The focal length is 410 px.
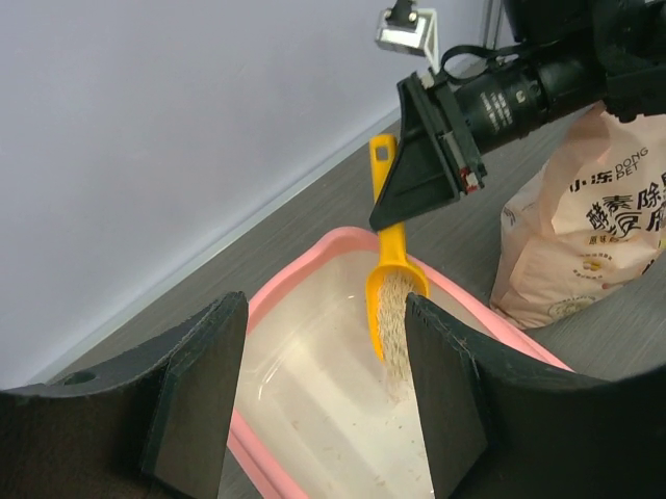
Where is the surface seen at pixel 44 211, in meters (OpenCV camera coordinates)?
(-0.342, -0.047, 0.477)

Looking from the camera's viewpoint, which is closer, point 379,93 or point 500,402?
point 500,402

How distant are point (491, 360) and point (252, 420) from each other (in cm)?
46.2

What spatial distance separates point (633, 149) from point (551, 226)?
0.09m

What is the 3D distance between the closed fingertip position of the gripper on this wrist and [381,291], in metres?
0.25

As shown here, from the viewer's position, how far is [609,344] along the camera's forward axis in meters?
0.48

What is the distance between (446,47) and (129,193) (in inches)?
24.70

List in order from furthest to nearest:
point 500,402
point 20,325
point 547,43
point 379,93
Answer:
point 379,93
point 20,325
point 547,43
point 500,402

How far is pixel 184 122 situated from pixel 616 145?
47.3cm

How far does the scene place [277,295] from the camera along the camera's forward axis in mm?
454

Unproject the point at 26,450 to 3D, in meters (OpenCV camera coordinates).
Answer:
(-0.035, 0.023, 0.047)

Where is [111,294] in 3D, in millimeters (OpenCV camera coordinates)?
(-334, 65, 610)

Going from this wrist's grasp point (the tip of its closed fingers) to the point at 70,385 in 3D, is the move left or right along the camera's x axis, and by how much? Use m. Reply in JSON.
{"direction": "left", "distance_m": 0.039}

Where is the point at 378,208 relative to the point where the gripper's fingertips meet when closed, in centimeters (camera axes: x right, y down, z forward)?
(4.1, -5.5, 19.9)

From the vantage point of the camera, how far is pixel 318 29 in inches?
22.60

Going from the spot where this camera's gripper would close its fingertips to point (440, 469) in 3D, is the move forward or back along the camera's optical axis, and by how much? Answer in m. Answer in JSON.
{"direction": "back", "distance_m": 0.046}

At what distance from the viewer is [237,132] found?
0.59 meters

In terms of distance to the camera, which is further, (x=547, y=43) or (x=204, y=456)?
(x=547, y=43)

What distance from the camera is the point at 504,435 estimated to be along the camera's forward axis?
0.07 metres

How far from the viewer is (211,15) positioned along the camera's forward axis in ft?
1.54

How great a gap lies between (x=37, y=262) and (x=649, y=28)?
639 millimetres

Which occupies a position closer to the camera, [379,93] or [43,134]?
[43,134]

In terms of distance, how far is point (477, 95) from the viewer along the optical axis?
0.978ft

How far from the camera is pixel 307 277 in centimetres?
49.0

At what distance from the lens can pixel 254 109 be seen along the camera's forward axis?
58.3 cm

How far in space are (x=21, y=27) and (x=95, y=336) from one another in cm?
41.6

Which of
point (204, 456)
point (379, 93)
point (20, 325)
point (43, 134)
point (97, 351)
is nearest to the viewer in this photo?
point (204, 456)
